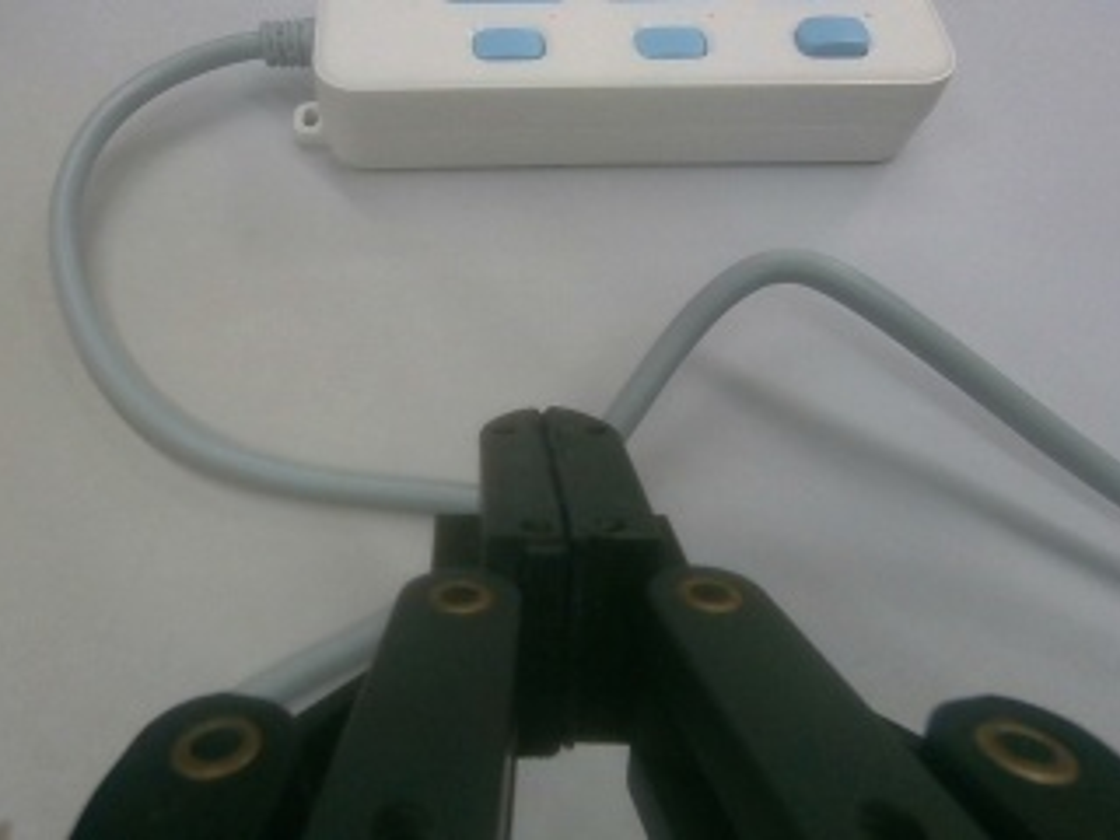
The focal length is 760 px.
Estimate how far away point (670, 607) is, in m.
0.071
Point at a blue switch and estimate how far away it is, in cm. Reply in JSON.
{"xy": [834, 36], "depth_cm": 19.4}
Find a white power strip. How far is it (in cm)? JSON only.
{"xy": [463, 82], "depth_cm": 18.9}
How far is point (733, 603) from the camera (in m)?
0.071
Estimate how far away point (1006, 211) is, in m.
0.209
